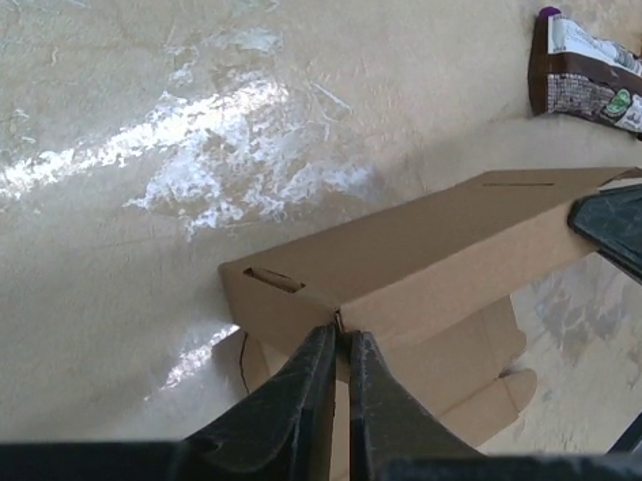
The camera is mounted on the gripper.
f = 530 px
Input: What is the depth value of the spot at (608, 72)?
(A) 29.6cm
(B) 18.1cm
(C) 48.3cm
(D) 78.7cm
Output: (A)
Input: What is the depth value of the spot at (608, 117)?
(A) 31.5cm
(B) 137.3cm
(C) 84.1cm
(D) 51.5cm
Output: (A)
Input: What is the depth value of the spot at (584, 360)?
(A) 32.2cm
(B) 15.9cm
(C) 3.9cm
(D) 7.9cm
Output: (A)
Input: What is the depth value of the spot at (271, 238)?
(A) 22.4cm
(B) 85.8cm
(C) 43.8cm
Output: (A)
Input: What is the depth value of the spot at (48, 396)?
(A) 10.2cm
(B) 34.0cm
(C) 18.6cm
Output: (C)
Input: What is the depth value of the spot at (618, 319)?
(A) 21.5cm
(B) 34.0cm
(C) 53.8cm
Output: (B)
